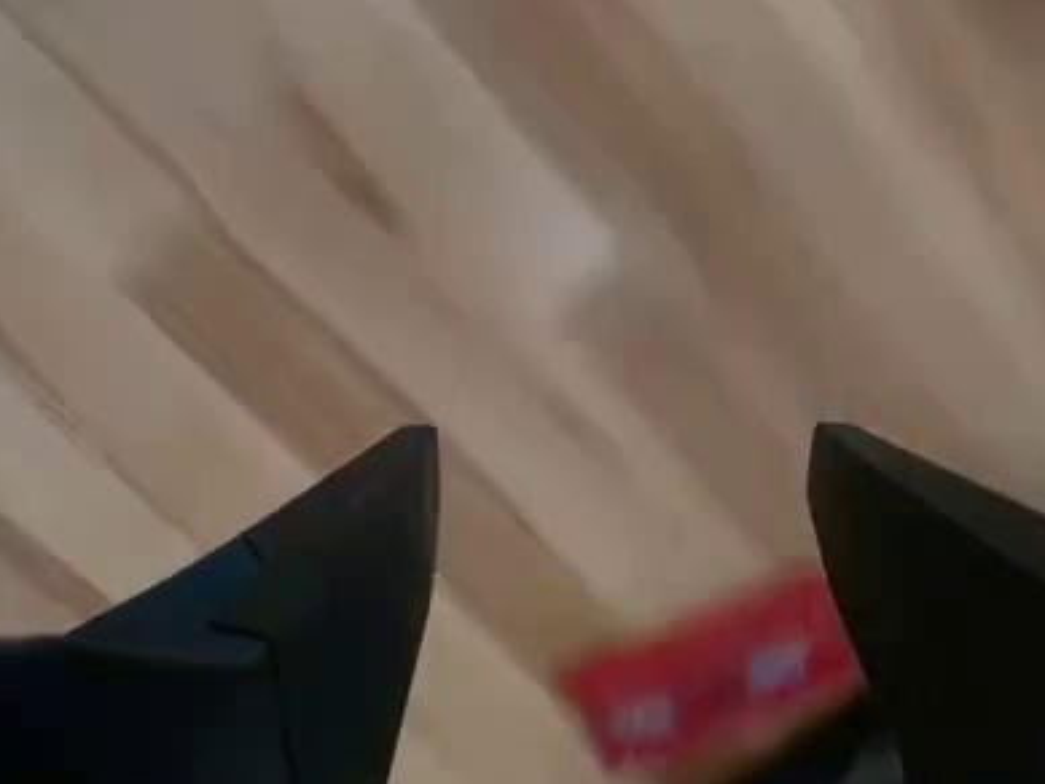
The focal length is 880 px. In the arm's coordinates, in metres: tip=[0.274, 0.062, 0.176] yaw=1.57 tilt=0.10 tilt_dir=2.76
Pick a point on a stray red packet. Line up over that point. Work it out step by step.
Stray red packet: pixel (713, 683)
Where the gripper would land: (565, 214)
Error right in the picture ~ 0.060 m
Error up in the picture ~ -0.186 m
Picture right, in the arm's axes = (cos(yaw), sin(yaw)) = (cos(1.57), sin(1.57)) = (0.001, 1.000)
Picture up, in the arm's axes = (-sin(yaw), cos(yaw)) = (-1.000, 0.001)
Move = error right * picture right + error up * picture up = 0.060 * (0.001, 1.000) + (-0.186) * (-1.000, 0.001) = (0.186, 0.060) m
Goal = tip + move = (0.274, 0.062) + (0.186, 0.060) = (0.460, 0.122) m
Length of the move = sqrt(0.186**2 + 0.060**2) = 0.195 m
Lined up before the move (within 0.02 m)? 0.195 >= 0.02, so no
